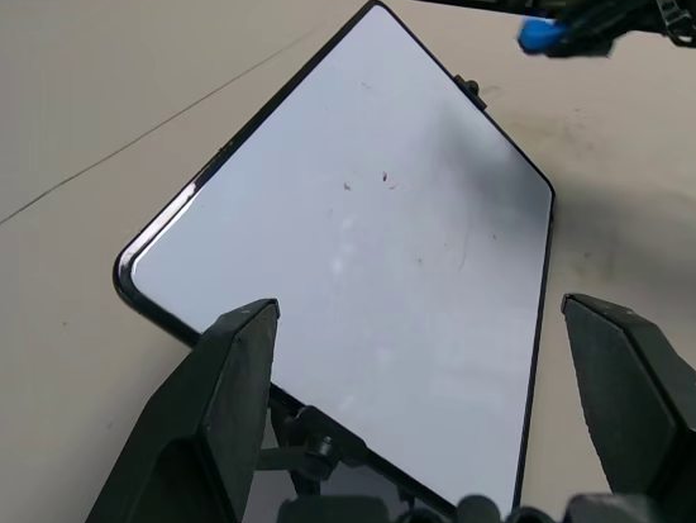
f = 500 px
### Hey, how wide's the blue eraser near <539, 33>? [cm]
2.0 cm

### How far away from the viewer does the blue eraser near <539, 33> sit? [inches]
12.7 in

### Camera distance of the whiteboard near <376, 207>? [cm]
25.3 cm

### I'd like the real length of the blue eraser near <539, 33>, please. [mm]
28 mm

